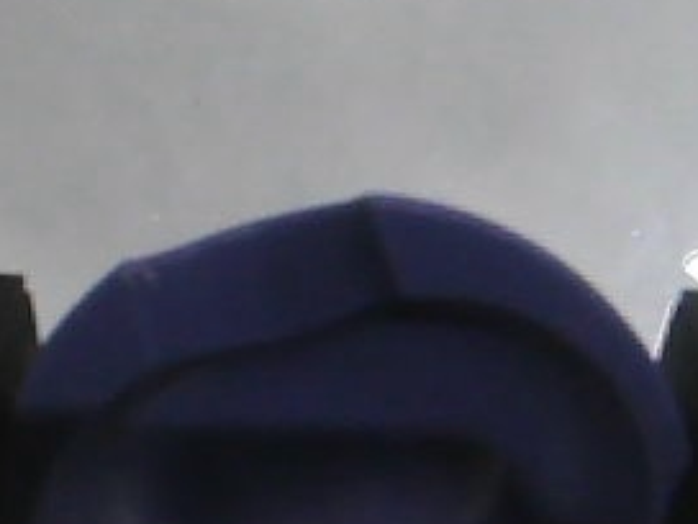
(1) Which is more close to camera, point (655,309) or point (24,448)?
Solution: point (24,448)
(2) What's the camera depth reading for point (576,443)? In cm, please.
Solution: The depth is 11.0 centimeters.
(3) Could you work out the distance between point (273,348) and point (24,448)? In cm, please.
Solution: About 2.1 centimeters apart.
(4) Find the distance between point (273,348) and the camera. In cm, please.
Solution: Around 10.8 centimeters.
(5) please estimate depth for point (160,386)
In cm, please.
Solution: About 10.8 centimeters.
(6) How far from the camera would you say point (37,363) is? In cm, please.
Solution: About 10.3 centimeters.
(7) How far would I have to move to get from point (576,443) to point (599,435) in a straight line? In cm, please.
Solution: Roughly 0.2 centimeters.
